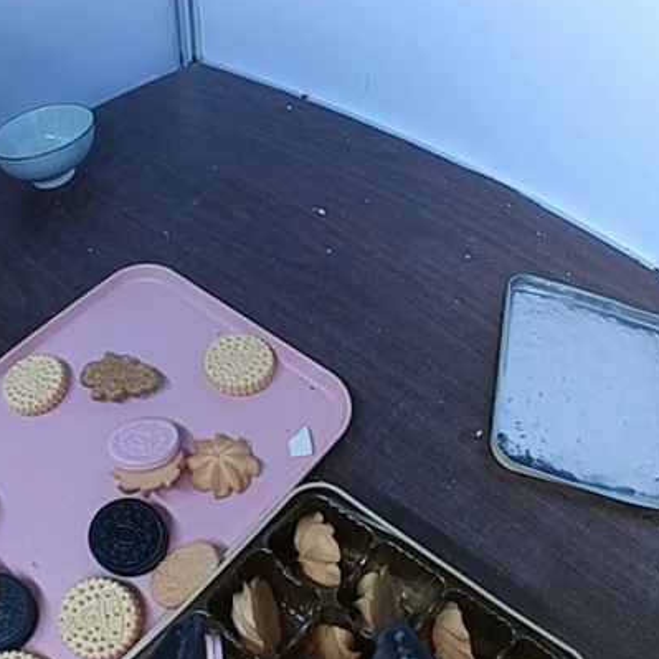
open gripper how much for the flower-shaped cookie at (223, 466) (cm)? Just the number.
3.9

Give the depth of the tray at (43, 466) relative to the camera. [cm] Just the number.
33.2

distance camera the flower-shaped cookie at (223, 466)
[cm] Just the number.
32.7

